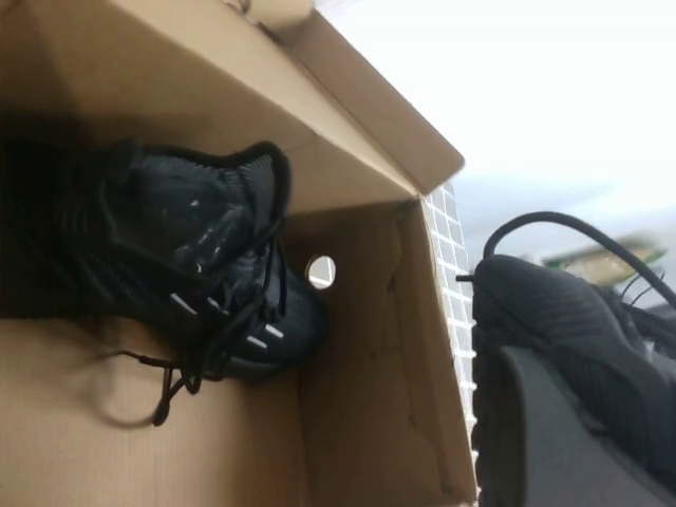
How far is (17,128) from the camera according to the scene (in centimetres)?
29.2

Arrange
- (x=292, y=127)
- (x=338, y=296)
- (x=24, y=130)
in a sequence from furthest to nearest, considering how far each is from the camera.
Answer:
(x=338, y=296), (x=292, y=127), (x=24, y=130)

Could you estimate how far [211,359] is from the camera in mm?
333

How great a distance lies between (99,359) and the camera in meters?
0.341

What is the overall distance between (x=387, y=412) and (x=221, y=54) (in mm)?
257

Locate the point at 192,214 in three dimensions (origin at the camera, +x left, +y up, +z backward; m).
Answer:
(0.069, 0.026, -0.310)

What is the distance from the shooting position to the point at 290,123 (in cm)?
33.3

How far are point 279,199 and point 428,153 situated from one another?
0.213 m

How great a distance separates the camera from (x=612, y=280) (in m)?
1.463

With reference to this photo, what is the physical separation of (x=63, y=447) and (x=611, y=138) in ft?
3.020

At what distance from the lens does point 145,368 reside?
365 mm

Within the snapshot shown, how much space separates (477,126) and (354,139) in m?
0.498

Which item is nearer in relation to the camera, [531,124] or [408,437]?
[408,437]

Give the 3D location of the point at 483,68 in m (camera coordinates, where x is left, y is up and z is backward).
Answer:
(-0.171, 0.231, -0.745)

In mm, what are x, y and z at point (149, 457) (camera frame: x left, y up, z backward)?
(101, -104, -351)

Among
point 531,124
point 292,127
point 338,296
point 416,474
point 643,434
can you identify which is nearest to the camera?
point 643,434

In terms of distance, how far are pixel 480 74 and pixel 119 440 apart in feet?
1.952

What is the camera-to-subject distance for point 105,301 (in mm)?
289

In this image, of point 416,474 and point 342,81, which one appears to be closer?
point 416,474

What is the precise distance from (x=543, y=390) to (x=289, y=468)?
1.256 ft

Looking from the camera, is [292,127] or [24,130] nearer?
[24,130]

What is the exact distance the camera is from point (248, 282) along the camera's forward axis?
336 millimetres

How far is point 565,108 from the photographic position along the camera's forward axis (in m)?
0.878
